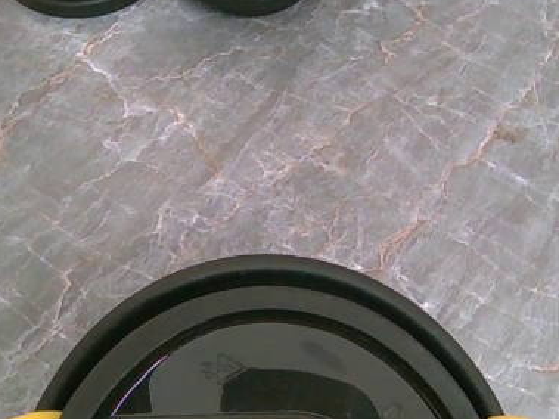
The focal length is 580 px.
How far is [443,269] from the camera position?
24.3 cm

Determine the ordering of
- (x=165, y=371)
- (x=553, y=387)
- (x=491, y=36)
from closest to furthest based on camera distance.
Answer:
(x=165, y=371) < (x=553, y=387) < (x=491, y=36)

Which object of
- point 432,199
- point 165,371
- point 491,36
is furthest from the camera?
point 491,36

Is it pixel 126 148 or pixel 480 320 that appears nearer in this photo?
pixel 480 320

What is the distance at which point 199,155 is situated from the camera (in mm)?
260

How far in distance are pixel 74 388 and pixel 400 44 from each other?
252 millimetres

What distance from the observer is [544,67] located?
0.30 meters

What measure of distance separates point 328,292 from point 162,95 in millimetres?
196

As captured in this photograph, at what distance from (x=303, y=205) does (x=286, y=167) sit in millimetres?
20

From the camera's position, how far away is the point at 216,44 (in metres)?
0.29

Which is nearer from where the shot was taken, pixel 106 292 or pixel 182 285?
pixel 182 285

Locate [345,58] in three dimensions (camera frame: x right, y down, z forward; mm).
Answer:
(33, -75, 291)

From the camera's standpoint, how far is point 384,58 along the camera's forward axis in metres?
0.29

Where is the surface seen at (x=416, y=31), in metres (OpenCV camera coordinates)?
(0.070, -0.091, 0.302)

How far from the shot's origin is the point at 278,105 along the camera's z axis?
0.28 metres

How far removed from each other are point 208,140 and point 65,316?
0.321 ft

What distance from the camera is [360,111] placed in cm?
27.7

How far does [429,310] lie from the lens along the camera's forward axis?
235 mm

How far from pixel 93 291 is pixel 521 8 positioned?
0.26 meters

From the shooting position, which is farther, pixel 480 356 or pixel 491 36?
pixel 491 36

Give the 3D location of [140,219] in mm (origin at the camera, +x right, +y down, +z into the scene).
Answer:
(-59, 4, 244)

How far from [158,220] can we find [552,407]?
173 mm

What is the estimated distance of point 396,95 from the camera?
28.3cm
